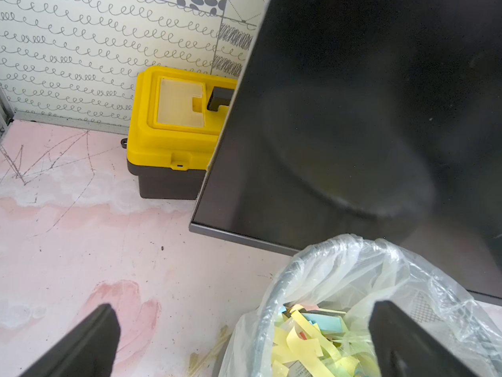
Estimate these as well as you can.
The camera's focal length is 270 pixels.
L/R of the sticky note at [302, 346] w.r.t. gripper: right
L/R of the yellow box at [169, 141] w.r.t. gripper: left
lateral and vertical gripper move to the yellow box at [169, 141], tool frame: left: 10.8 centimeters / down: 5.4 centimeters
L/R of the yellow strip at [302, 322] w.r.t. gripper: right
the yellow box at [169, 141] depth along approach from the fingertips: 29.2 centimeters
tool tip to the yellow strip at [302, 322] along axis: 16.7 centimeters
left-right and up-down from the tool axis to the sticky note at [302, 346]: right: 6.9 centimeters / down: 24.4 centimeters
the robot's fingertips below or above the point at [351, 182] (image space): below
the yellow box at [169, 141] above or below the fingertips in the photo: above
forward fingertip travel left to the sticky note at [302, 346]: 13.6 centimeters
